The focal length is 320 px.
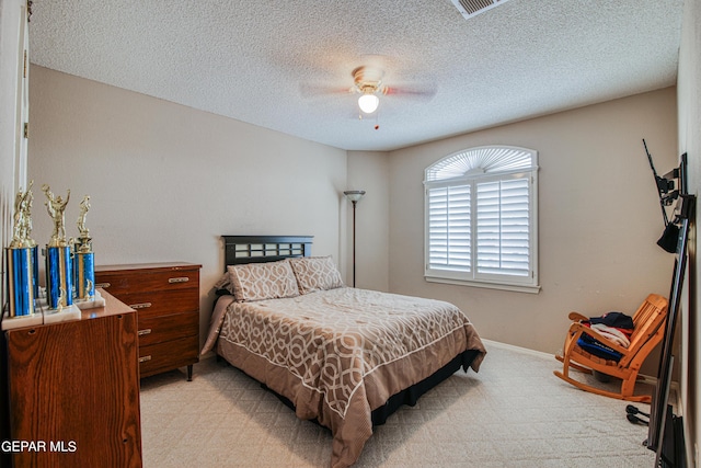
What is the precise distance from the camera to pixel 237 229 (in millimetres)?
3648

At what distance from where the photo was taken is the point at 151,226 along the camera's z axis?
302cm

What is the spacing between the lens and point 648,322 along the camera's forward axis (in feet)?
8.05

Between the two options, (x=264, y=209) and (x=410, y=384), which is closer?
(x=410, y=384)

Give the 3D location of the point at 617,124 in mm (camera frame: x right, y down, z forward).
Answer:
(2507, -1030, 2996)

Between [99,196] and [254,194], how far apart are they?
148 centimetres

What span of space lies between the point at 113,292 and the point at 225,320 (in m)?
0.94

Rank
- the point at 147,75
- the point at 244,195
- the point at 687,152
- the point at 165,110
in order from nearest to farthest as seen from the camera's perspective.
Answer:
the point at 687,152, the point at 147,75, the point at 165,110, the point at 244,195

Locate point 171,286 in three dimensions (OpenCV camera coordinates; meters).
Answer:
(-1.53, 0.45, 2.72)

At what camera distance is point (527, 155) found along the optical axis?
11.7 ft

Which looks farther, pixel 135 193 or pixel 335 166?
pixel 335 166

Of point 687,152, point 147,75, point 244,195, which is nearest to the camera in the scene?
point 687,152

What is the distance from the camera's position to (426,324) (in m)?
2.56

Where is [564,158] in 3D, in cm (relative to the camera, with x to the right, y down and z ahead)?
(222, -78, 331)

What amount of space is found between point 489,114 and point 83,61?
364cm

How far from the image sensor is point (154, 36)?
211 cm

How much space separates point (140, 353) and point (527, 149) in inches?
166

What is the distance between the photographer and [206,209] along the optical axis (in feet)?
11.1

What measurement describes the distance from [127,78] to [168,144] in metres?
0.63

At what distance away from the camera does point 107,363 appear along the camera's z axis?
3.25 feet

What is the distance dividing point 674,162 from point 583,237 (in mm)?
910

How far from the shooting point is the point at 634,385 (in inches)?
103
